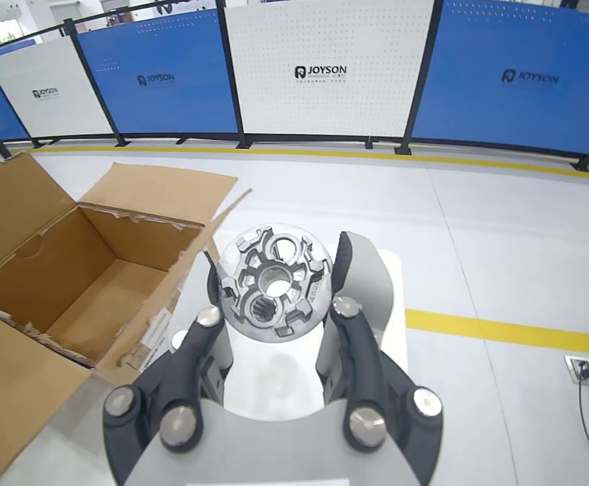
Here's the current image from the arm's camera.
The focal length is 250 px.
the surface at (x=402, y=163) / the surface at (x=148, y=246) distance (mm) ... 2055
lens-to-surface at (x=385, y=53) distance (mm) ... 1792
closer: the surface at (x=296, y=309) or the surface at (x=11, y=294) ... surface at (x=296, y=309)
deeper object, the surface at (x=148, y=246) vs the surface at (x=441, y=20) ... surface at (x=441, y=20)
the surface at (x=552, y=447) z distance from camera (mm) ... 722
depth at the surface at (x=402, y=163) (mm) ... 2059
